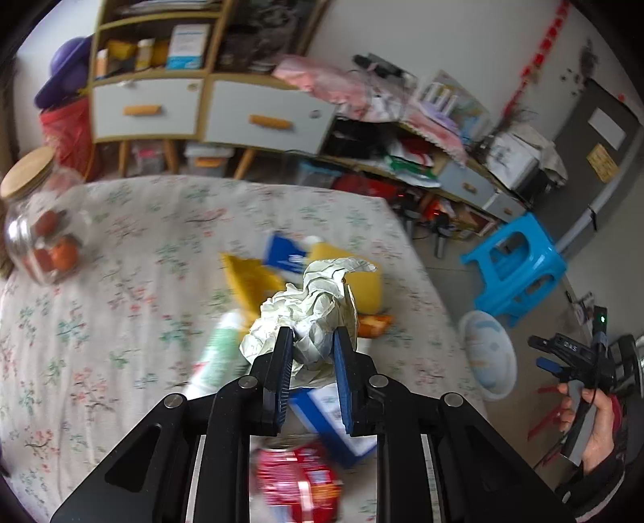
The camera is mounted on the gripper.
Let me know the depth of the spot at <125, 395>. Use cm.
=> 15.6 cm.
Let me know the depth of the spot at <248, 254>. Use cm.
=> 30.4 cm.
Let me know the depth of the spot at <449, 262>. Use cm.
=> 108.1 cm.
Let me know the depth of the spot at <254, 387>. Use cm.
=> 7.0 cm.
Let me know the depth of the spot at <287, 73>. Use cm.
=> 56.8 cm.
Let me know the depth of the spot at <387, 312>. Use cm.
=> 32.8 cm.
